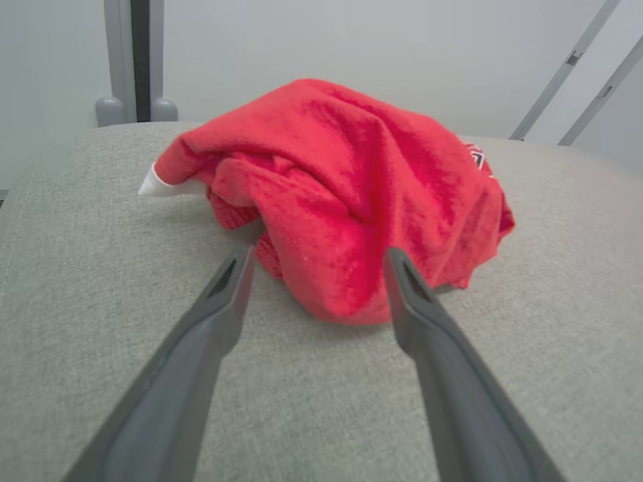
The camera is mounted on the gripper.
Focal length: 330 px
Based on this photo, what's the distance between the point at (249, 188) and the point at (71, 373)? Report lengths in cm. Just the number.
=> 10.1
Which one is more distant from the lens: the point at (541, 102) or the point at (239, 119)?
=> point at (541, 102)
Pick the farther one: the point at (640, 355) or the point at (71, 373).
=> point at (640, 355)
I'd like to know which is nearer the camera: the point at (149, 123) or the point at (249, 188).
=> point at (249, 188)
